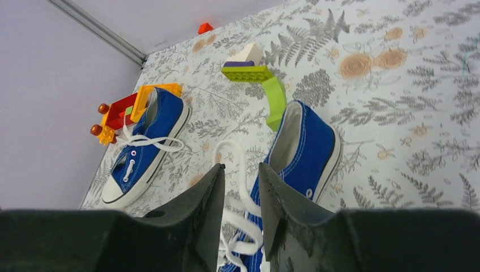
Prompt: With pixel x growing to the right, is the x of the shoe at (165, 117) minus the x of the green block at (247, 73) negative or positive?
Response: negative

Prompt: If the shoe is the target, is a leftward correction in the camera view the wrong move?
Response: no

Prompt: If a loop walks image rows from top to bottom, which of the green block at (247, 73) or the shoe does it hit first?
Response: the green block

